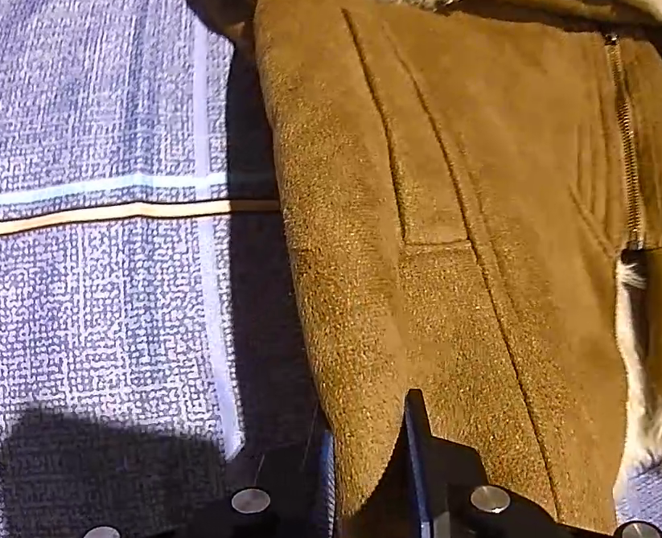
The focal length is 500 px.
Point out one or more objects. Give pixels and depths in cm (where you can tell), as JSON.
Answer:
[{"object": "brown suede jacket", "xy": [501, 188]}, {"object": "blue checked bedsheet", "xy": [51, 140], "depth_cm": 18.7}]

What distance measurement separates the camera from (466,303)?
0.447ft

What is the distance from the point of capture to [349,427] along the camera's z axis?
0.327 feet

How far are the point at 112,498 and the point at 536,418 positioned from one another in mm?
148

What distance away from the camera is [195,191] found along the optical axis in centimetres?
20.1

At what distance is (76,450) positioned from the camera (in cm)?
15.7

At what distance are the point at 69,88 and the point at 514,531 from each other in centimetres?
23.4

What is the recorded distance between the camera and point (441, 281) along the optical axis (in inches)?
5.39

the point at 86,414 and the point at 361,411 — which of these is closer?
the point at 361,411

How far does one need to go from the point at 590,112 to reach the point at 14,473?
12.62 inches

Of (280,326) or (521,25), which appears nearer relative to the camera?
(280,326)

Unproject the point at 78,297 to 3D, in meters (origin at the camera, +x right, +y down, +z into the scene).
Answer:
(-0.098, 0.011, 0.174)

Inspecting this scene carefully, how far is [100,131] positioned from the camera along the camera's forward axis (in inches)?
7.66

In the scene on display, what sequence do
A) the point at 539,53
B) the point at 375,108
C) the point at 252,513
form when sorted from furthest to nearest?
the point at 539,53 > the point at 375,108 > the point at 252,513

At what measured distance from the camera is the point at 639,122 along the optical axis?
245 millimetres

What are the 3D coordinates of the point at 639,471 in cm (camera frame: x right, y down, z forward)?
(17.1, 11.4, 22.0)

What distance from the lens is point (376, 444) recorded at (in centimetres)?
9.8

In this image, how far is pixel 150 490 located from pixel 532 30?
300 mm
